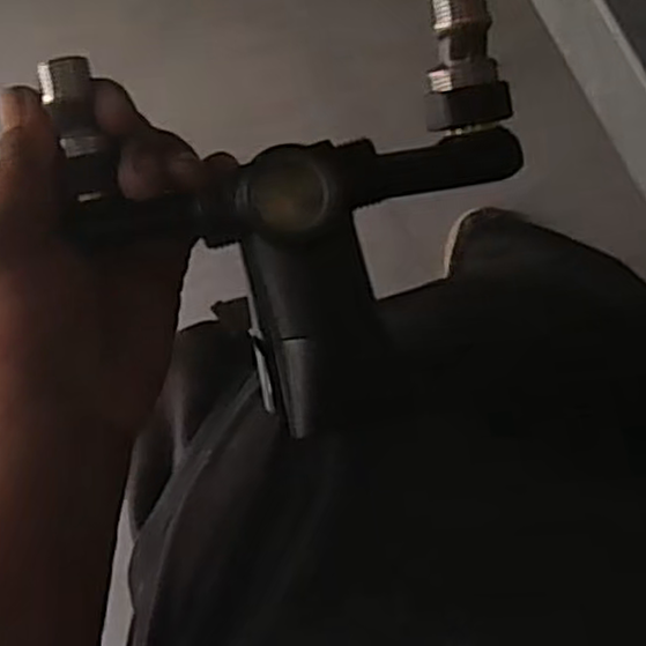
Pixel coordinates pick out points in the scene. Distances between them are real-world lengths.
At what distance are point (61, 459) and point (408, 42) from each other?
1.183m

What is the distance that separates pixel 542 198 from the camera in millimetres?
1363

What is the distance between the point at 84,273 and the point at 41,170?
0.134 feet

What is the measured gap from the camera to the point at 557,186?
1344 millimetres

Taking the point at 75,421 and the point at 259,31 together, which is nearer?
the point at 75,421

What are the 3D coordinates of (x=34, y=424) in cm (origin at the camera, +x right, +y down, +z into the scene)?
(-10.0, 3.5, 28.1)

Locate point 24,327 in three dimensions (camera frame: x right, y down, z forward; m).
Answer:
(-0.103, 0.002, 0.275)

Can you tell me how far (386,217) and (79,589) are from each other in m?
1.024

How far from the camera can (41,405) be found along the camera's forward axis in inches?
11.09

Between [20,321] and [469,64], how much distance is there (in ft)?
0.598

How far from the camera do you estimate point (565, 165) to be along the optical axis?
1.330 m

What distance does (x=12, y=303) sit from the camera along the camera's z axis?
0.271 m

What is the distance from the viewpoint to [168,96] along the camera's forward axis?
142.2 centimetres

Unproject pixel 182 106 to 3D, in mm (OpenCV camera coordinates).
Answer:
(-256, -390, 1434)

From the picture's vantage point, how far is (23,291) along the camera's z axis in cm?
27.4

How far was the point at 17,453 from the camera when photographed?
0.917 ft

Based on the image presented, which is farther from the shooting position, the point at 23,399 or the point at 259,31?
the point at 259,31

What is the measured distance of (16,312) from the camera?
10.72 inches

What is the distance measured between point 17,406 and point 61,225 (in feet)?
0.212

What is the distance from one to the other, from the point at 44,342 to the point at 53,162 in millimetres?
65
